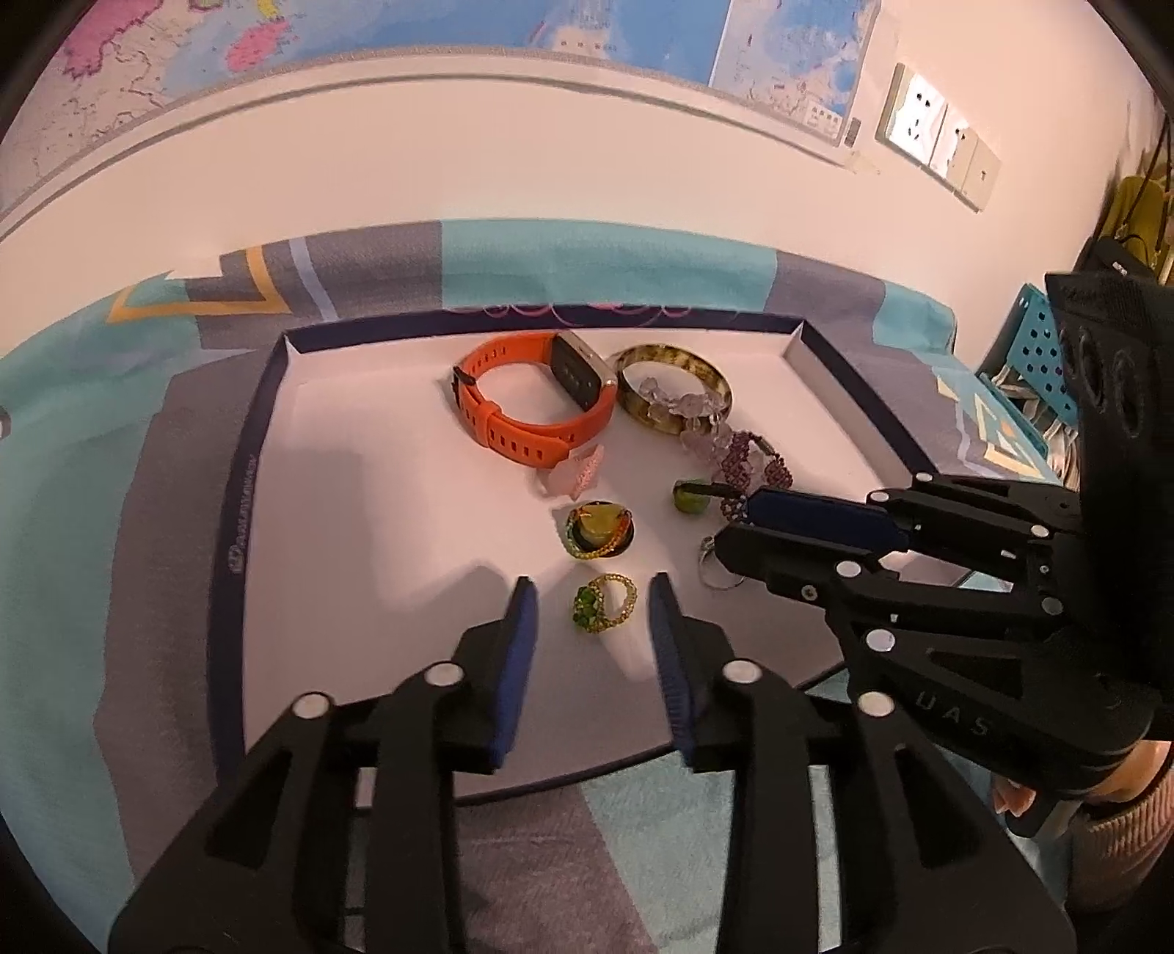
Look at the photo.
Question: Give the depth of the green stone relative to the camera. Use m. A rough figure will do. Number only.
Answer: 0.14

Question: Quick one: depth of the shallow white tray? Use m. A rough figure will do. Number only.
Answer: 0.12

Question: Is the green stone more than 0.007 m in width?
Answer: Yes

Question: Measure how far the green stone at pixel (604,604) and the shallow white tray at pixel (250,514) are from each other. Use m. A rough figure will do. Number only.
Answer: 0.12

